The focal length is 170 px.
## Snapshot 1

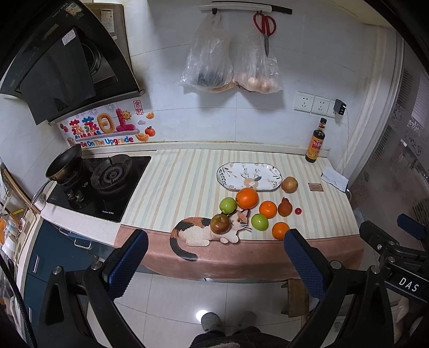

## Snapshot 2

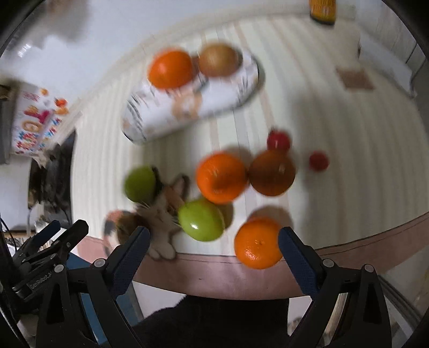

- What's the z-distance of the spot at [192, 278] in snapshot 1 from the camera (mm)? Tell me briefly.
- Around 601 millimeters.
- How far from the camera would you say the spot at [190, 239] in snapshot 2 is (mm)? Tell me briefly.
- 247 millimeters.
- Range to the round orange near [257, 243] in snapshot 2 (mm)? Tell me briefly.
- Approximately 168 millimeters.
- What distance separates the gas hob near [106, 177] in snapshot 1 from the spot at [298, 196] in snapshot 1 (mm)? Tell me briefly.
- Roughly 915 millimeters in a straight line.
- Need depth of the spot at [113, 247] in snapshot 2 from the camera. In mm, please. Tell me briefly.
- Roughly 317 millimeters from the viewpoint.
